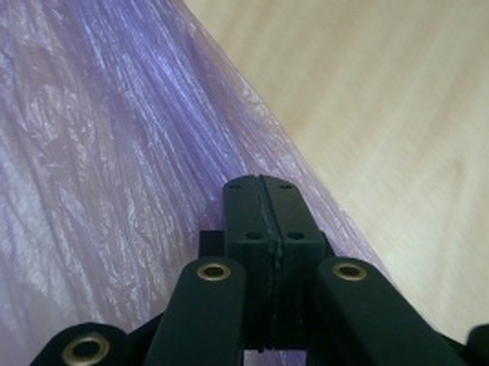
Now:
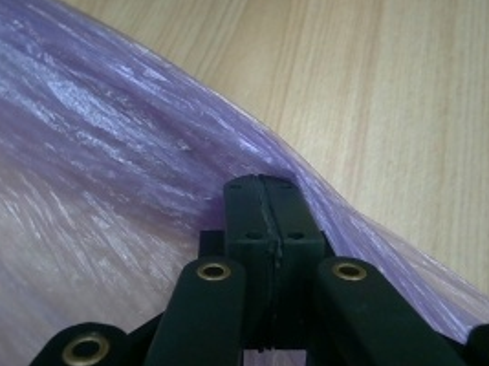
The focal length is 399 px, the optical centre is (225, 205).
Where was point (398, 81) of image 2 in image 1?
out of view
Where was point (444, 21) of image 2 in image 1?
out of view
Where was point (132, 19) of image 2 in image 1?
out of view
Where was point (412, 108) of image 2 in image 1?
out of view
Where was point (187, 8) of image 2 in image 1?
out of view
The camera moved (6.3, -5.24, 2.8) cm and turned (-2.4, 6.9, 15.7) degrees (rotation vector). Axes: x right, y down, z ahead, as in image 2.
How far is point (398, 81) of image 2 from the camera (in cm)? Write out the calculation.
Match in image 1: out of view, so can't triangulate
Estimated depth ≈ 13.5 cm
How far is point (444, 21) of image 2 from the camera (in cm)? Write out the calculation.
Match in image 1: out of view, so can't triangulate
Estimated depth ≈ 14.5 cm
